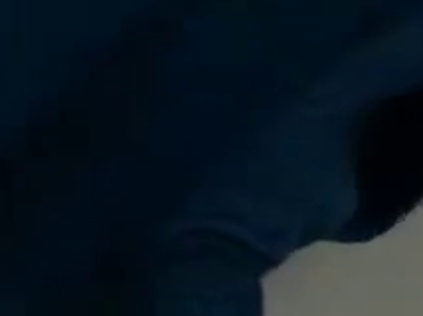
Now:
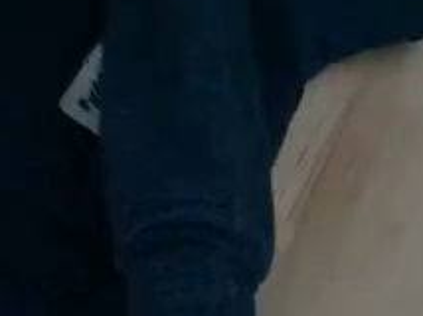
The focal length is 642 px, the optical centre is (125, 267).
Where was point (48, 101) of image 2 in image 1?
out of view
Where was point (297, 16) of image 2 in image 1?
out of view
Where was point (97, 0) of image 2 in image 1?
out of view
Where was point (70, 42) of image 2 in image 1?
out of view
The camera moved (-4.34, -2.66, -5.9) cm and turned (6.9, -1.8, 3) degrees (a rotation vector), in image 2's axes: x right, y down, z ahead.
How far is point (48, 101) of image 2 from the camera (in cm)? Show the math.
Same point in image 1: out of view, so can't triangulate
Depth by eye ~ 22.5 cm
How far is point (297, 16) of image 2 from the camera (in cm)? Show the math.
Same point in image 1: out of view, so can't triangulate
Depth by eye ~ 24.8 cm
